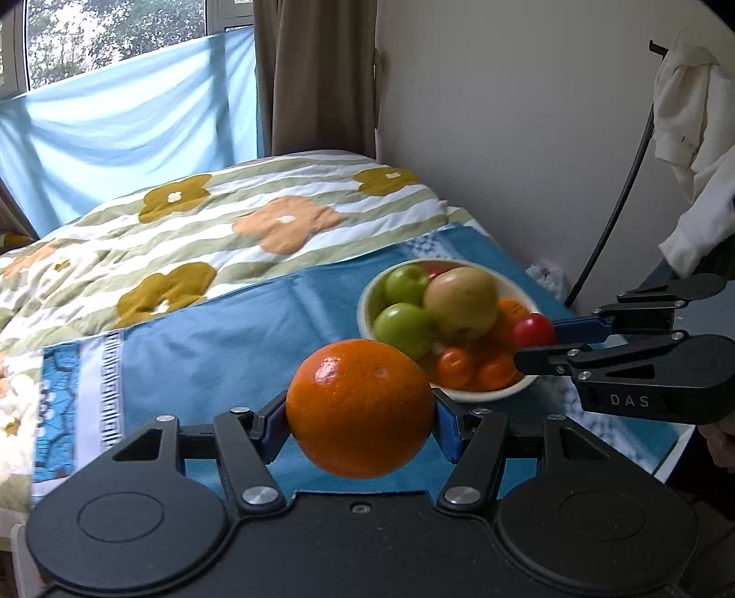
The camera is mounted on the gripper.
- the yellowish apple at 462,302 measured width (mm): 73
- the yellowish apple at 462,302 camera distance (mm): 294
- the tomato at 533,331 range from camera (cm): 20.1
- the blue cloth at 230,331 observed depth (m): 0.363
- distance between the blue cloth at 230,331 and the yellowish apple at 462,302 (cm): 24.6
